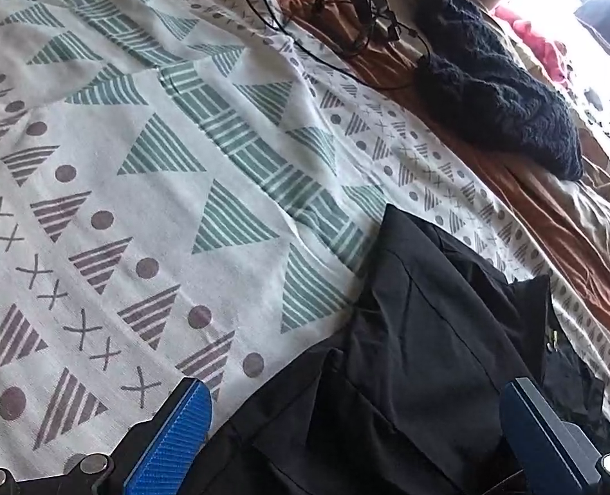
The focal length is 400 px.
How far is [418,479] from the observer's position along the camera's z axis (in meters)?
0.226

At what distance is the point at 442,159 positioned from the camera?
1.774 feet

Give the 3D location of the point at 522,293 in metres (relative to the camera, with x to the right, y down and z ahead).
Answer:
(0.265, 0.054, 0.431)

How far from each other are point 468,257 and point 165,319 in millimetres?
317

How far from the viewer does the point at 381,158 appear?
1.546 ft

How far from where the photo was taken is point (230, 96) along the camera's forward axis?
374 mm

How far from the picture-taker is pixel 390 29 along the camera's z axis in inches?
21.87

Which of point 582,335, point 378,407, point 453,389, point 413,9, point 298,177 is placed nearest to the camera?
point 378,407

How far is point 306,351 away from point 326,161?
21.1cm

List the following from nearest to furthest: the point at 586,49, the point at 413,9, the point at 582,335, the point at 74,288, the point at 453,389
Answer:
the point at 74,288
the point at 453,389
the point at 582,335
the point at 413,9
the point at 586,49

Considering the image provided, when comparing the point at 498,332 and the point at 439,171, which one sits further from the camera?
the point at 439,171

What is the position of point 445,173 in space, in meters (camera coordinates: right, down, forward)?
(0.193, -0.106, 0.521)

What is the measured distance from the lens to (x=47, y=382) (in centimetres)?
15.9

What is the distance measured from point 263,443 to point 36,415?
4.69 inches

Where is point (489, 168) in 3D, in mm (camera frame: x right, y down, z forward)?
(313, -141, 619)

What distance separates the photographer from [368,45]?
611 mm

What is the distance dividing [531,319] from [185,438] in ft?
1.421

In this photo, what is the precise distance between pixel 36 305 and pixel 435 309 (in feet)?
0.999

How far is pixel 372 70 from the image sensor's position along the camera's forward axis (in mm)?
603

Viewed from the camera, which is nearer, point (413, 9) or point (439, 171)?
point (439, 171)

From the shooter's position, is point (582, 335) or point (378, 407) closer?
point (378, 407)

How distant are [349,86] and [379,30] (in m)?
0.198

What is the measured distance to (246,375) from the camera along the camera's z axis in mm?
229
